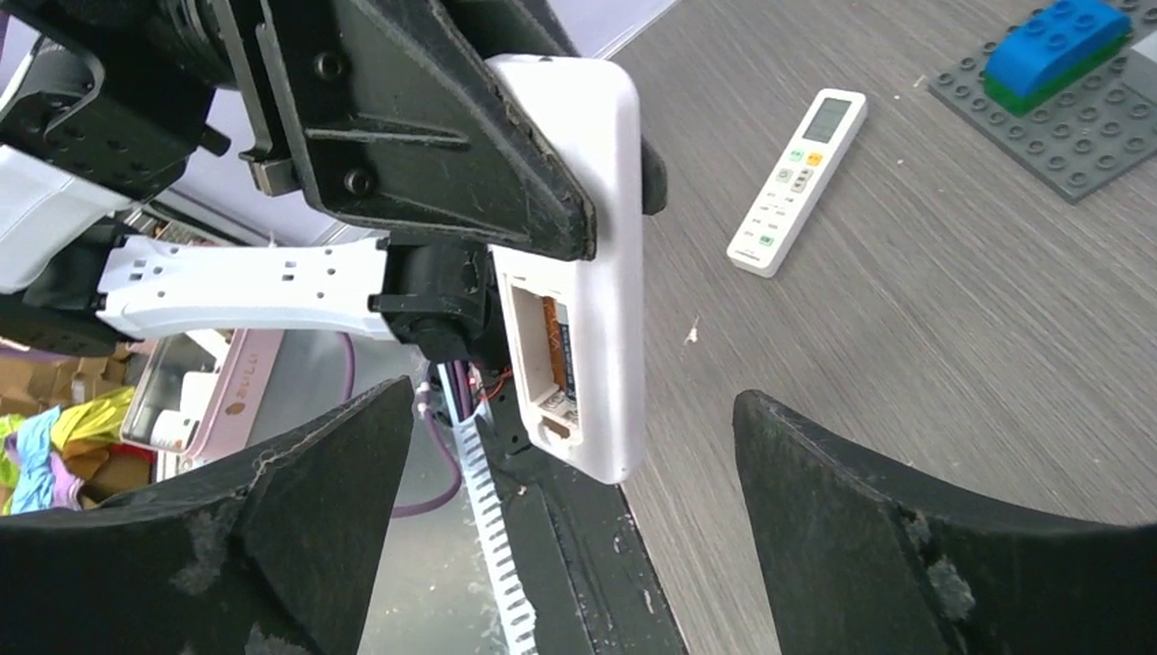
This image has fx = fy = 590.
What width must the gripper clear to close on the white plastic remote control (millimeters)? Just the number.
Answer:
39
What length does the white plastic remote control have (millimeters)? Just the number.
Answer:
152
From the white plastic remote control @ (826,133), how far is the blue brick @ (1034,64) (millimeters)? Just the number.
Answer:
122
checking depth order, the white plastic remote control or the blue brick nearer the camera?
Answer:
blue brick
